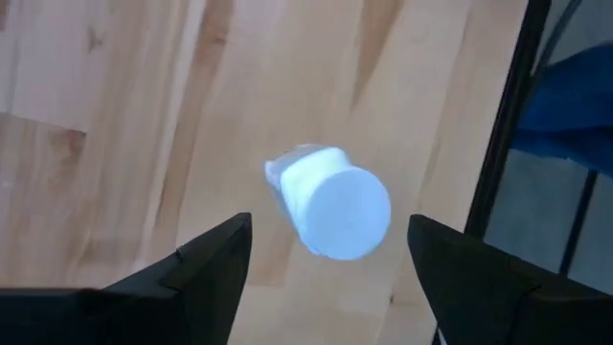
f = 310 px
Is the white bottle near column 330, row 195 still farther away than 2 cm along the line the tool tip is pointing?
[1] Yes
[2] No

[1] Yes

